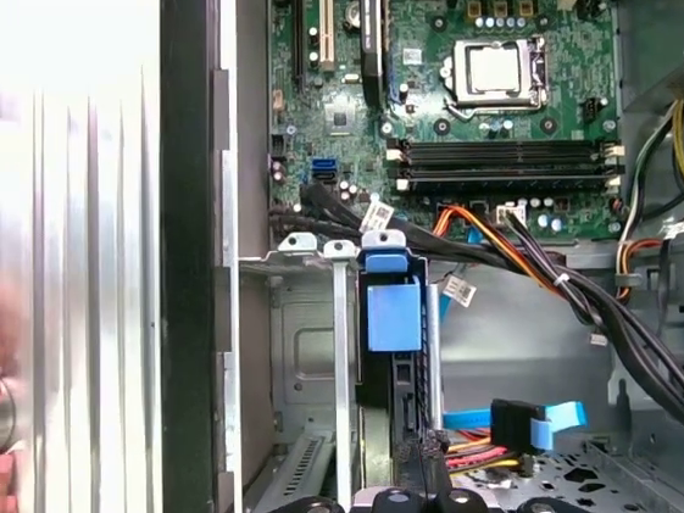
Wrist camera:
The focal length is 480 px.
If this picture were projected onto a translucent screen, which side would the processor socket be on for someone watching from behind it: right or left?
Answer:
left
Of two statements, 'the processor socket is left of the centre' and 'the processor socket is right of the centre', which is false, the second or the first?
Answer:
the first
